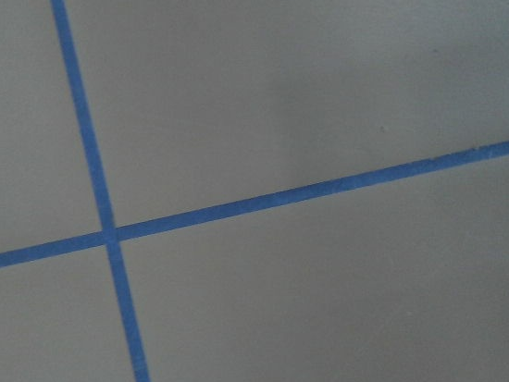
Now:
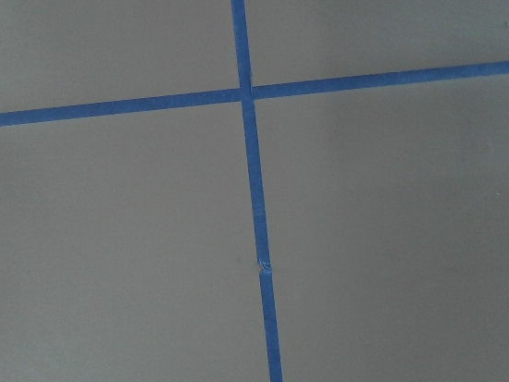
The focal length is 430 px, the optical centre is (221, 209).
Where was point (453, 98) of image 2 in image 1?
[337, 213]
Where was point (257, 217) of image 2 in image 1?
[138, 373]
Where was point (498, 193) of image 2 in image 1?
[406, 312]
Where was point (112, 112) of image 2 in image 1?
out of view
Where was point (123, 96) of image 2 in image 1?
out of view
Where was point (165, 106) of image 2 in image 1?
[22, 261]
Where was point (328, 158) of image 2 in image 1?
[209, 296]
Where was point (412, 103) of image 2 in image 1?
[293, 224]
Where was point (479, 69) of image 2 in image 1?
[362, 179]
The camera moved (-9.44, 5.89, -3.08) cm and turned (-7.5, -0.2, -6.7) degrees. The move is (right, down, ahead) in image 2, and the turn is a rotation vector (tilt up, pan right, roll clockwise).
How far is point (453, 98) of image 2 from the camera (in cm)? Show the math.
In image 1: (337, 213)
Lens distortion: small
With the camera's turn undone = (337, 213) rotated by (7.5, 0.2, 6.7) degrees = (341, 170)
Parallax in x = 341 - 453 = -112 px
Pixels from centre = 341 - 221 = 120 px
Depth = (focal length × move right - pixels from centre × move ahead) / parallax = (430 × (-9.44) - 120 × (-3.08)) / (-112) = (-4059.2 - (-369.6)) / (-112) = -3689.6 / (-112) = 32.9 cm
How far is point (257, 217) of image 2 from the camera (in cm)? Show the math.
In image 1: (138, 373)
Lens distortion: small
With the camera's turn undone = (138, 373) rotated by (7.5, 0.2, 6.7) degrees = (128, 301)
Parallax in x = 128 - 257 = -129 px
Pixels from centre = 128 - 221 = -93 px
Depth = (focal length × move right - pixels from centre × move ahead) / parallax = (430 × (-9.44) - (-93) × (-3.08)) / (-129) = (-4059.2 - 286.44) / (-129) = -4345.64 / (-129) = 33.7 cm
